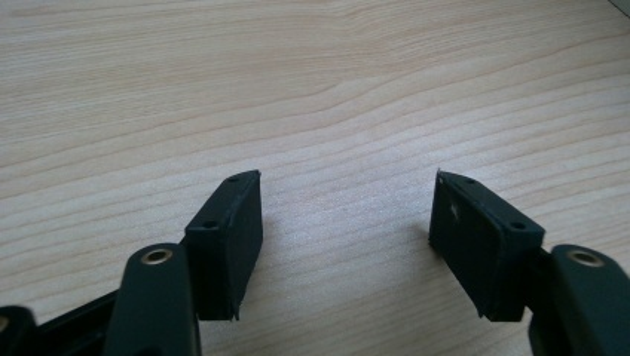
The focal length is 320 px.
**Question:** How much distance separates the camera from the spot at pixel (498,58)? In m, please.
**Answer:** 0.153

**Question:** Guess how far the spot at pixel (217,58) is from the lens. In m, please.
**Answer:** 0.152

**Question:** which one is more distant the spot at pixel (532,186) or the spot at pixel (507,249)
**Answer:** spot at pixel (532,186)

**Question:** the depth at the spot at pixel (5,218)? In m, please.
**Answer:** 0.111

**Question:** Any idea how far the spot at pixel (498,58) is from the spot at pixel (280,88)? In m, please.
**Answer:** 0.105

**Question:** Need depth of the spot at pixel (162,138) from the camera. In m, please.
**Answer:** 0.129

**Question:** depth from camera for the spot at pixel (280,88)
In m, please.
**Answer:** 0.142

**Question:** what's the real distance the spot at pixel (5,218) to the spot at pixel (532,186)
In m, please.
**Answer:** 0.188

